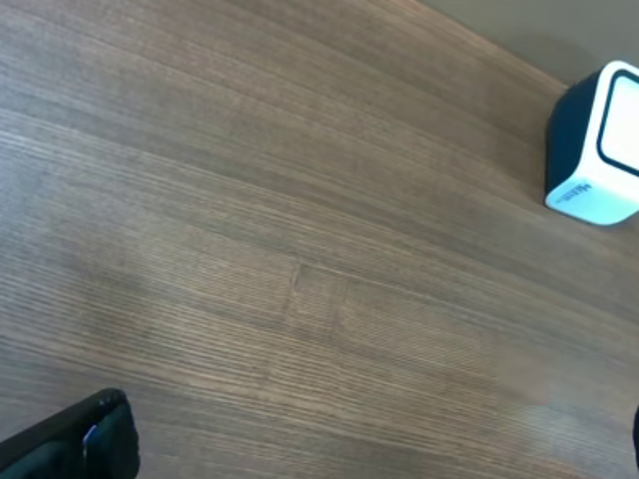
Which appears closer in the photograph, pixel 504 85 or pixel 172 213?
pixel 172 213

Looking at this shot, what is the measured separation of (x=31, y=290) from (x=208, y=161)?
0.131 metres

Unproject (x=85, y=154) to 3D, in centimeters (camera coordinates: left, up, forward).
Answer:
(14.5, 5.4, 35.4)

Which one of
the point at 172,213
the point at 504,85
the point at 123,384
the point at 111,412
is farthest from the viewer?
the point at 504,85

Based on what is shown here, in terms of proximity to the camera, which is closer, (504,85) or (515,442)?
(515,442)

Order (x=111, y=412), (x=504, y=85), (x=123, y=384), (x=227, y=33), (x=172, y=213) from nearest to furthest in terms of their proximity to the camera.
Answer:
(x=111, y=412) → (x=123, y=384) → (x=172, y=213) → (x=227, y=33) → (x=504, y=85)

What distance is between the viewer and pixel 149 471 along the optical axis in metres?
0.314

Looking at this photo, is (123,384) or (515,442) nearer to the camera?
(123,384)

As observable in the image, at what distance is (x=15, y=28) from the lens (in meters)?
0.365

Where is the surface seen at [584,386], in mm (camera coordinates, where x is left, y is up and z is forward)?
(-223, -125, 422)

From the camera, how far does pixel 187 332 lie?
0.341m

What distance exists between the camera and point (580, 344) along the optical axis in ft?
1.421

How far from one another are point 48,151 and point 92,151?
2.4 centimetres

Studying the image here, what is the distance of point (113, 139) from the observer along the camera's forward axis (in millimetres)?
363

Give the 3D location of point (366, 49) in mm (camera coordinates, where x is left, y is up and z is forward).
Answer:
(-41, 162, 450)

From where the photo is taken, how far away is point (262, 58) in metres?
0.415

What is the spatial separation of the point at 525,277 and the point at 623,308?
0.375ft

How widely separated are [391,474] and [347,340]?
0.093 meters

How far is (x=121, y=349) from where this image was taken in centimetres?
32.8

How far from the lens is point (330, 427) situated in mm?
350

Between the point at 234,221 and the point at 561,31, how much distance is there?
35.6 cm

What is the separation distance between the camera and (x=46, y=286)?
1.071 ft

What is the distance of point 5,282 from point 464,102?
0.371 metres
